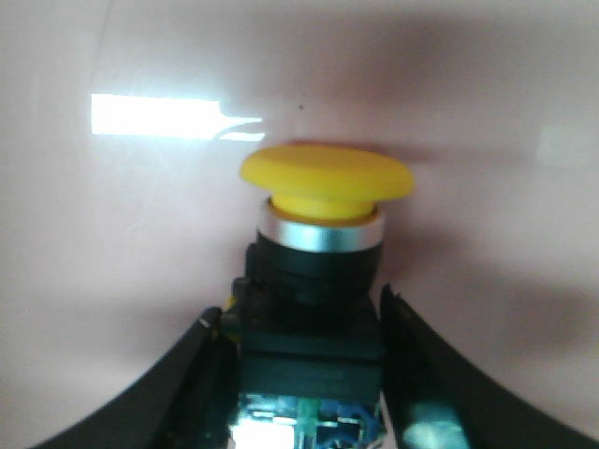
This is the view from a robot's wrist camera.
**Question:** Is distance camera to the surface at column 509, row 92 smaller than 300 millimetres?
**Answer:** yes

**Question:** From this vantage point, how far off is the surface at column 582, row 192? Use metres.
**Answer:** It's roughly 0.131 metres from the lens.

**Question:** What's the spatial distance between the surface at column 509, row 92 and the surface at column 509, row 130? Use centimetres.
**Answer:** Approximately 1.0 centimetres.

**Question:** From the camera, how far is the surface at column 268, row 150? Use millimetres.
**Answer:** Looks like 106 millimetres.

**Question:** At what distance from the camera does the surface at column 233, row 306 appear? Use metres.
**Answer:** Depth: 0.104 metres.

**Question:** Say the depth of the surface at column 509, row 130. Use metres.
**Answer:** Roughly 0.127 metres from the viewpoint.

